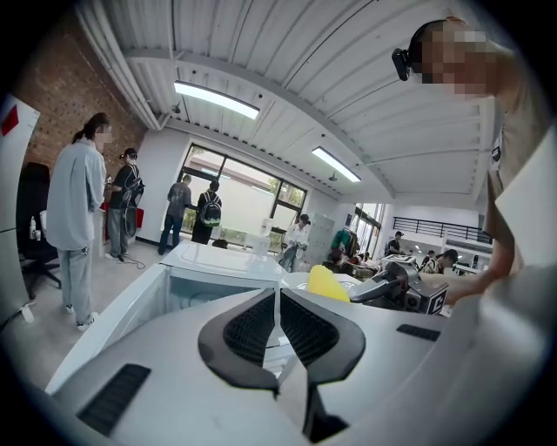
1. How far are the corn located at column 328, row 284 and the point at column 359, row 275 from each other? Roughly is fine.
4.5 metres
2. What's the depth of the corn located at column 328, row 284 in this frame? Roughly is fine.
0.2 metres
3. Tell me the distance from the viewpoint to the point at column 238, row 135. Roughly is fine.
2.6 metres
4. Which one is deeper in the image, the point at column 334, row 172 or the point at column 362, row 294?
The point at column 334, row 172
